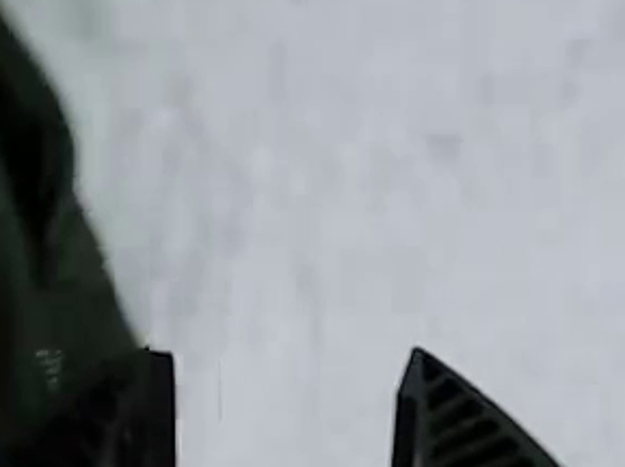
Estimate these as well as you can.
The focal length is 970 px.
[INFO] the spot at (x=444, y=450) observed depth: 11.2 cm.
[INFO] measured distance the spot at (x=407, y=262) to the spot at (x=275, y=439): 5.2 cm.
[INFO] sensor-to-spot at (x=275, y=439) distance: 21.8 cm.
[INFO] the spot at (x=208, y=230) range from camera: 19.2 cm.
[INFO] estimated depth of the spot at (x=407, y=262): 20.0 cm.
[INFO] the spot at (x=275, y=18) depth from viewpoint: 17.4 cm.
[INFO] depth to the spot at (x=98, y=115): 17.9 cm.
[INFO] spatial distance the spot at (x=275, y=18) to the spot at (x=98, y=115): 3.7 cm.
